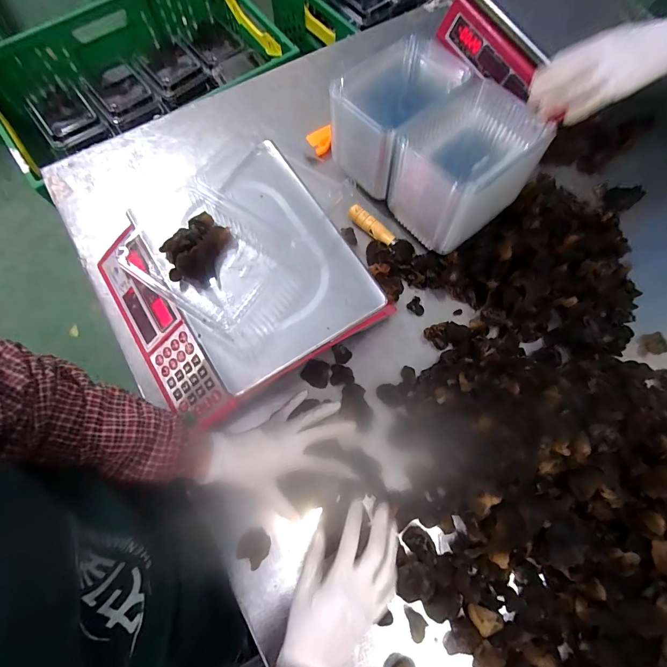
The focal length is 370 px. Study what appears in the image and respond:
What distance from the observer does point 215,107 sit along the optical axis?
65.3 cm

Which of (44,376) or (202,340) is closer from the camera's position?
(44,376)

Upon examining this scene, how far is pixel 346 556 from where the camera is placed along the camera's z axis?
1.230 ft

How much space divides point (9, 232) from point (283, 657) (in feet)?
6.166

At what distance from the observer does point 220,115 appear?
2.149ft

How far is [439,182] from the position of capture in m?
0.529

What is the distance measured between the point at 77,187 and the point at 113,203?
0.063 m

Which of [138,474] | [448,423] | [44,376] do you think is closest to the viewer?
[44,376]

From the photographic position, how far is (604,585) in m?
0.426

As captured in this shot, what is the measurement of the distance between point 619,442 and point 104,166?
2.886ft

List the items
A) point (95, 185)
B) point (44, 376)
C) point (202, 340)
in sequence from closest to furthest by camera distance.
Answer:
point (44, 376)
point (202, 340)
point (95, 185)

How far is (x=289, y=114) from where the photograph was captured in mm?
678

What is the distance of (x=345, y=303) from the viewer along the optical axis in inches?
17.91

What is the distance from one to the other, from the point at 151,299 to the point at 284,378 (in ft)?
0.700

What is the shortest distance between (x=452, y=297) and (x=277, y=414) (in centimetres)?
31.9

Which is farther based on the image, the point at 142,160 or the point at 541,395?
the point at 142,160

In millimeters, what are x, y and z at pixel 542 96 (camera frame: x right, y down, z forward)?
(255, -290, 449)

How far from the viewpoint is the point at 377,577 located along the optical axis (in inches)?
14.73

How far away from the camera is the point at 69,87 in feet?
2.768

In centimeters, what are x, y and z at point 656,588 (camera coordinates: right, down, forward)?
(35.5, 28.0, 40.3)

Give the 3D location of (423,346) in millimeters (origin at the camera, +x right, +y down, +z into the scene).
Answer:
(136, 19, 550)

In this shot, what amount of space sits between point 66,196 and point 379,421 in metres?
0.634
